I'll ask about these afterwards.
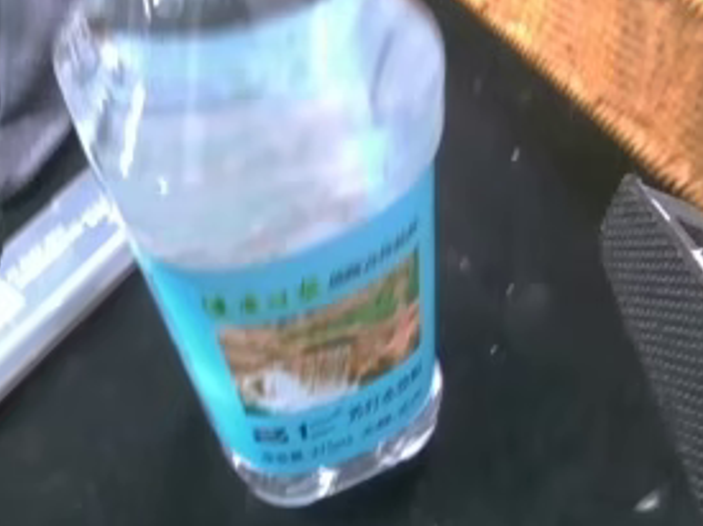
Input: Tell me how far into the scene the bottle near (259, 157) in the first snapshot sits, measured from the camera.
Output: The camera sees the bottle near (259, 157) in the first snapshot at a depth of 11.9 centimeters.
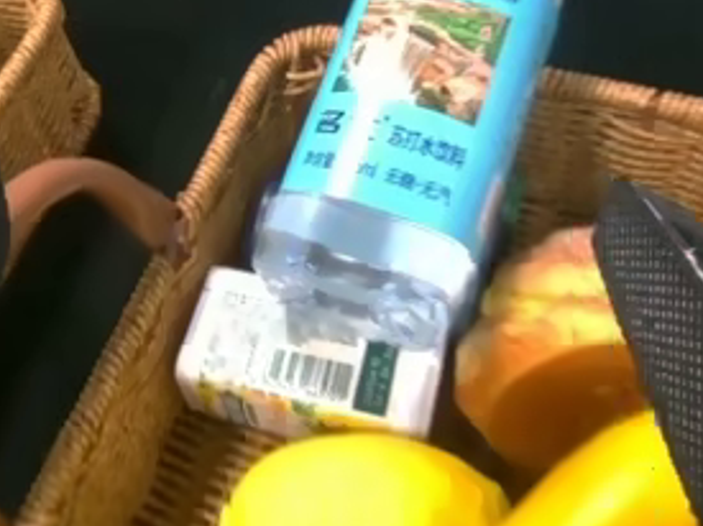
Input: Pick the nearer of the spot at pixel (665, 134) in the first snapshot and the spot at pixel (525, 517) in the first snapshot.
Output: Between the spot at pixel (665, 134) in the first snapshot and the spot at pixel (525, 517) in the first snapshot, the lens is nearest to the spot at pixel (525, 517) in the first snapshot.
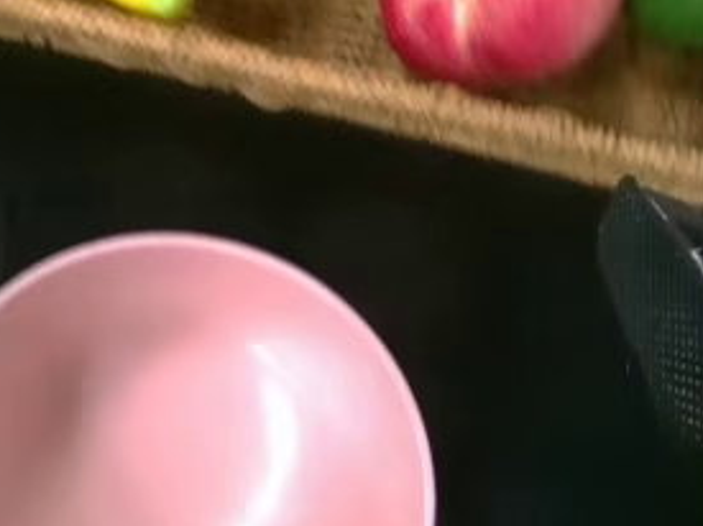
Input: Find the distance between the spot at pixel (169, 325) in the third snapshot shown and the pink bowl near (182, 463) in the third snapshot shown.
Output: Between the spot at pixel (169, 325) in the third snapshot shown and the pink bowl near (182, 463) in the third snapshot shown, the distance is 5.1 centimeters.
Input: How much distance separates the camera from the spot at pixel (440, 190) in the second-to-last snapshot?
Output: Relative to the camera, the spot at pixel (440, 190) in the second-to-last snapshot sits at a depth of 23.2 centimeters.
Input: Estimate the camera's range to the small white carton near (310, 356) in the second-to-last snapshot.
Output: Looking through the camera, the small white carton near (310, 356) in the second-to-last snapshot is about 26.0 centimeters away.
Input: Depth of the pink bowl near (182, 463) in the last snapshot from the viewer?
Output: The camera sees the pink bowl near (182, 463) in the last snapshot at a depth of 29.1 centimeters.
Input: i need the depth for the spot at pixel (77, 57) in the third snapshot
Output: Measured from the camera, the spot at pixel (77, 57) in the third snapshot is 28.5 centimeters away.
